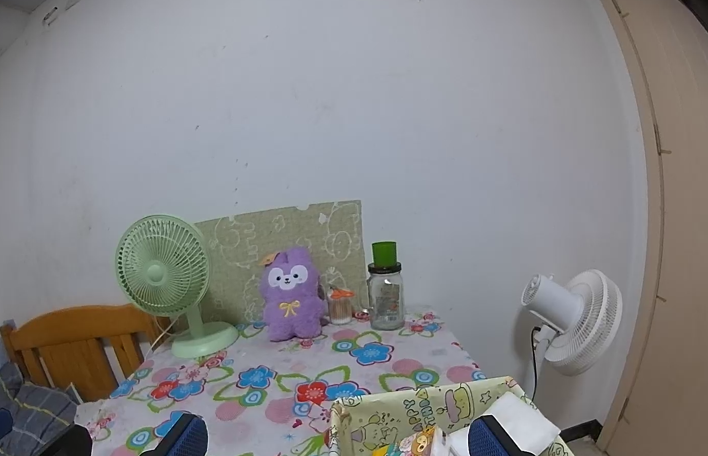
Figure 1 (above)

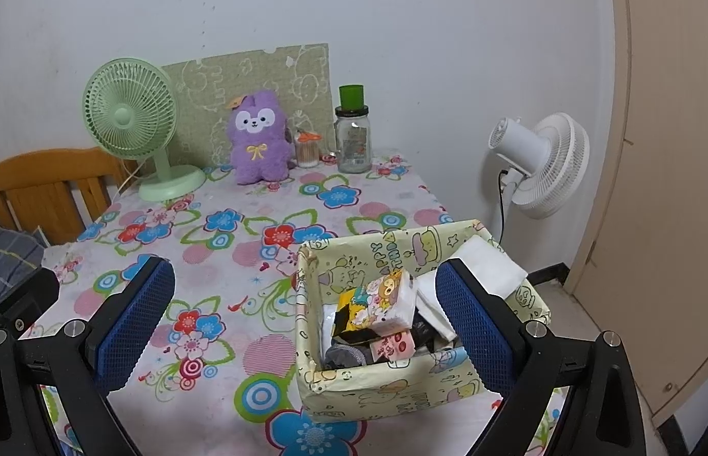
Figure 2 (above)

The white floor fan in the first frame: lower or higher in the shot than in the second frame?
lower
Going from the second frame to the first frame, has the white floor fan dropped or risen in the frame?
dropped
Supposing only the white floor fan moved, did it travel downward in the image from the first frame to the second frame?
no
